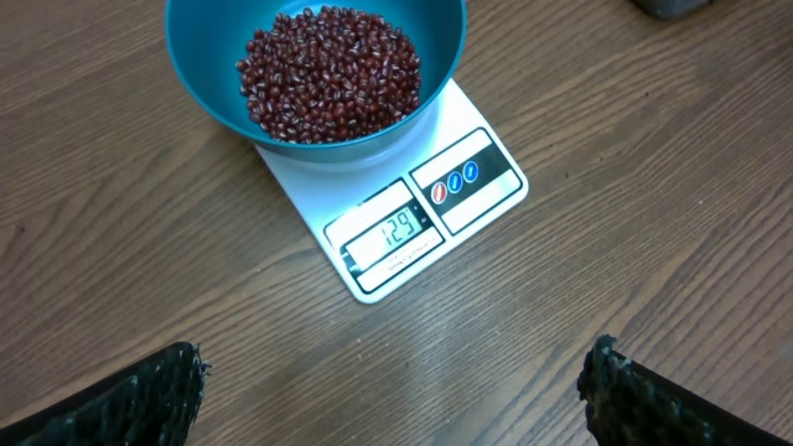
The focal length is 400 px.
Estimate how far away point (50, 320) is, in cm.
27.4
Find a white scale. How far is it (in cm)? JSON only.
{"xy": [392, 206], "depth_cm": 28.4}
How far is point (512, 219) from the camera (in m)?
0.306
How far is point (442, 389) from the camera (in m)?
0.274
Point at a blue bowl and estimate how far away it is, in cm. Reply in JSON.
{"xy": [211, 25], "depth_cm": 24.8}
